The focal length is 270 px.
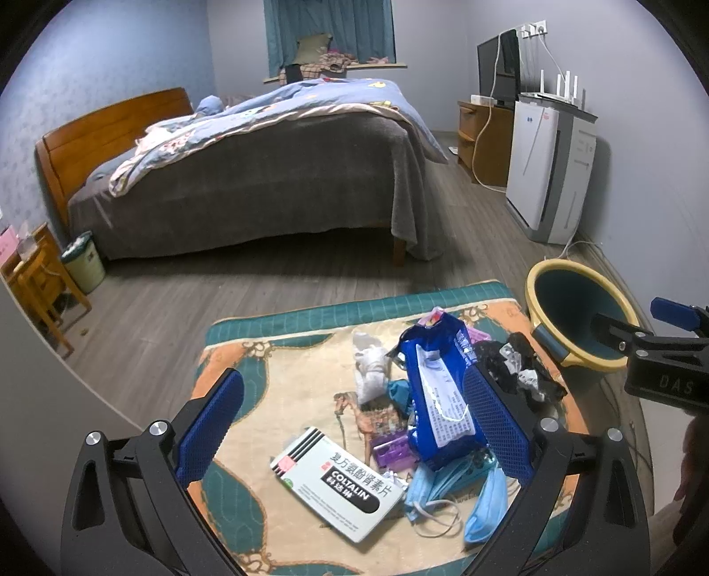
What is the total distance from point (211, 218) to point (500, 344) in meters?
0.944

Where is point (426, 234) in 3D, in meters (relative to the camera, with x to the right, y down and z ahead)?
(0.222, -0.180, 0.817)

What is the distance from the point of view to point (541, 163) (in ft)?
2.555

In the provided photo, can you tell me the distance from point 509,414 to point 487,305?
1.180 feet

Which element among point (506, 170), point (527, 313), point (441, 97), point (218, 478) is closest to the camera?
point (218, 478)

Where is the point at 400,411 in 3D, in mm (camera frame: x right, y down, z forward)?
(54, 141, 300)

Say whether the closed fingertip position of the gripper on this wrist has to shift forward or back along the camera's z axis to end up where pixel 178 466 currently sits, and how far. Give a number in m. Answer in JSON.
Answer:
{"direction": "back", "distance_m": 0.076}

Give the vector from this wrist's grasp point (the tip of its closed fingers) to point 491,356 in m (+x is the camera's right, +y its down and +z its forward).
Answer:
(0.132, 0.027, 0.105)

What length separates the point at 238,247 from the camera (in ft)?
3.473

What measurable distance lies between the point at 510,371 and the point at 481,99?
1.565 metres

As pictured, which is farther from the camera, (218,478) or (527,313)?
(527,313)

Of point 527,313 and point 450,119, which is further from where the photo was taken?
point 450,119

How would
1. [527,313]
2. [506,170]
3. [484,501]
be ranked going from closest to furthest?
[484,501] → [527,313] → [506,170]

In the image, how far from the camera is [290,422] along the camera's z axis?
29.7 centimetres

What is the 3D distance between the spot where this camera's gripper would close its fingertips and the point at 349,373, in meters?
0.227

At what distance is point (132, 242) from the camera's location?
3.179ft

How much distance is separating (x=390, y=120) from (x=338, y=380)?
64.8 centimetres

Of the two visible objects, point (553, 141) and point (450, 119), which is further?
point (450, 119)

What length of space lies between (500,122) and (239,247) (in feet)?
4.925

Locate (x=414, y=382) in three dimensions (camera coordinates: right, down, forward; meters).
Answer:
(0.057, 0.086, 0.248)

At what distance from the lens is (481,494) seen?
0.597 ft

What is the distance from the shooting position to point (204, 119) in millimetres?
1283

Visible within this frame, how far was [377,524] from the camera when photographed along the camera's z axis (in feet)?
0.590

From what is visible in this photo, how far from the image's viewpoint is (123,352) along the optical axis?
66.7cm

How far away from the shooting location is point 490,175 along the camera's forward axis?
54.55 inches

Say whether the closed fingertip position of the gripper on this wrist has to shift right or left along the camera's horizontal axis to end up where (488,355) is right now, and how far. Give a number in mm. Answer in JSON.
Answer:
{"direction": "right", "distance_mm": 130}

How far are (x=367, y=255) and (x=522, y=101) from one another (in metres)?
0.994
